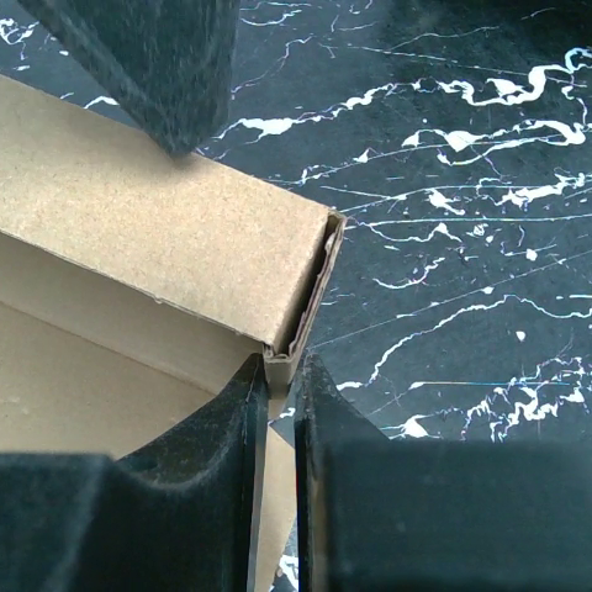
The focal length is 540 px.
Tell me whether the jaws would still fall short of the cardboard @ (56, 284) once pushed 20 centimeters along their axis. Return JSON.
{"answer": false}
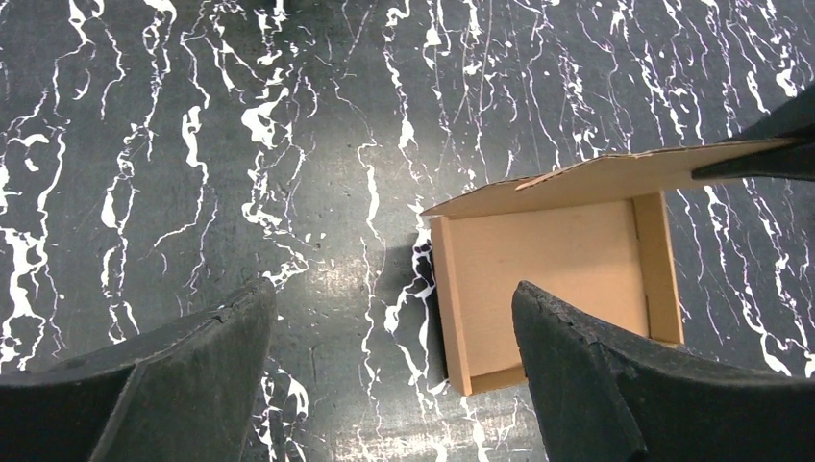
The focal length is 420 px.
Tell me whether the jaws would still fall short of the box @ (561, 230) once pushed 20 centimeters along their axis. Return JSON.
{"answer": false}
